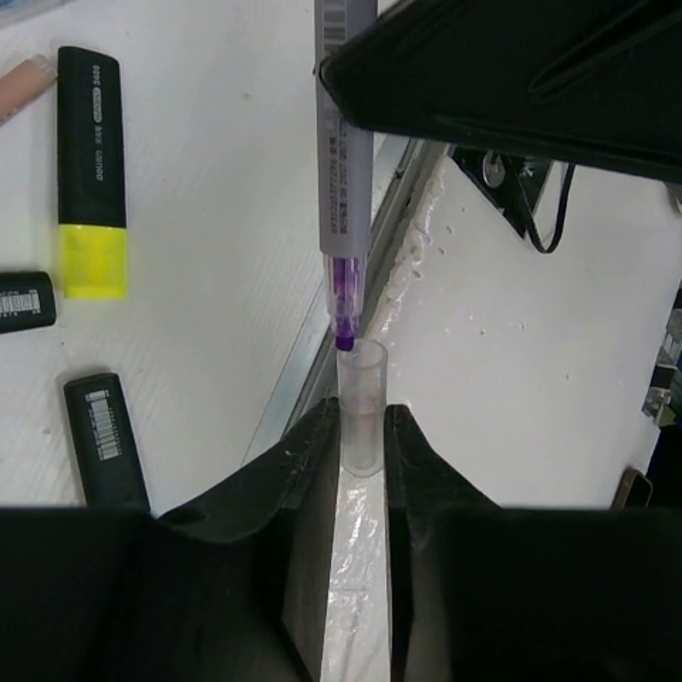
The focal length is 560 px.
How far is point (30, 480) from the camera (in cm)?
24.8
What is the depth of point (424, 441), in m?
0.113
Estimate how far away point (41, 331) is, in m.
0.242
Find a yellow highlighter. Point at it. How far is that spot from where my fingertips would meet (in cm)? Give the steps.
Where the fingertips would meet: pixel (360, 413), depth ≈ 14.9 cm
Yellow highlighter: pixel (91, 134), depth ≈ 23.2 cm
Forward = object depth - fingertip depth = 23.2 - 14.9 = 8.3 cm
Right of the fingertips ≈ -11.7 cm
Down from the fingertips ≈ -10.8 cm
Total distance = sqrt(forward^2 + right^2 + down^2) = sqrt(8.3^2 + (-11.7)^2 + (-10.8)^2) = 18.0 cm
